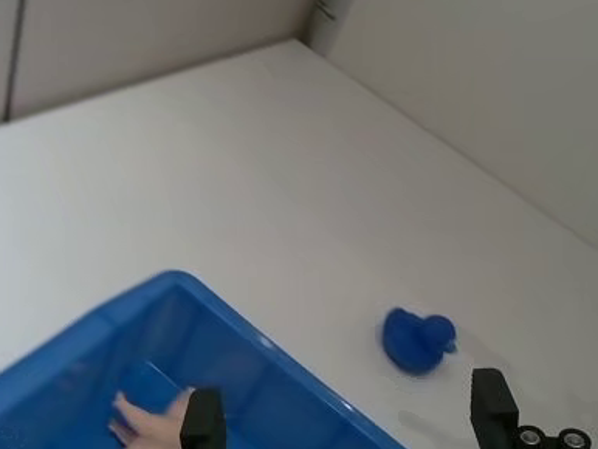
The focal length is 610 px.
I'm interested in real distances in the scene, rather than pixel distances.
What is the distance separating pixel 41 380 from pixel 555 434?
36.3 cm

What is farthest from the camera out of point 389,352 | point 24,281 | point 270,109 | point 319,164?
point 270,109

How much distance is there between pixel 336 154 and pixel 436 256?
0.144 metres

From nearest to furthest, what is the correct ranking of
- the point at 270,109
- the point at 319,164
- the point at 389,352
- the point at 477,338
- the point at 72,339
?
the point at 72,339, the point at 389,352, the point at 477,338, the point at 319,164, the point at 270,109

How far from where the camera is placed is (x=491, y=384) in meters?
0.172

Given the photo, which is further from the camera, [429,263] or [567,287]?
[567,287]

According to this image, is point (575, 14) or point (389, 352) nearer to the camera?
point (389, 352)

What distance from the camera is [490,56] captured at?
66.0 centimetres

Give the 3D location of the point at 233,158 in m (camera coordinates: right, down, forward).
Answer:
(-0.057, -0.058, 0.532)

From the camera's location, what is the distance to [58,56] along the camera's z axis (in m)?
0.459

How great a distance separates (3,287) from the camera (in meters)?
0.353

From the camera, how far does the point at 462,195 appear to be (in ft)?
2.117

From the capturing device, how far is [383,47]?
2.363ft

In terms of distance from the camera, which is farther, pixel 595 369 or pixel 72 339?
pixel 595 369

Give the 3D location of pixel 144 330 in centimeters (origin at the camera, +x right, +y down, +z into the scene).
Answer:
(-7.7, 5.3, 31.1)

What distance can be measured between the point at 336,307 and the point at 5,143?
26.2 centimetres

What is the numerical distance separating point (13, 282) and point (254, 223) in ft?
0.599

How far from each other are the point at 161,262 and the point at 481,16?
45.1 cm

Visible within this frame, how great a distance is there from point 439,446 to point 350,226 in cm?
19.9

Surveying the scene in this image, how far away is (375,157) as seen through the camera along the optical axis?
63.4 cm

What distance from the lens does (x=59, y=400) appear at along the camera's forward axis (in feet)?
0.895

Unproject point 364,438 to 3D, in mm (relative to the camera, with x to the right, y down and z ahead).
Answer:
(32, 102, 294)

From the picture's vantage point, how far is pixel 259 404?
321 millimetres
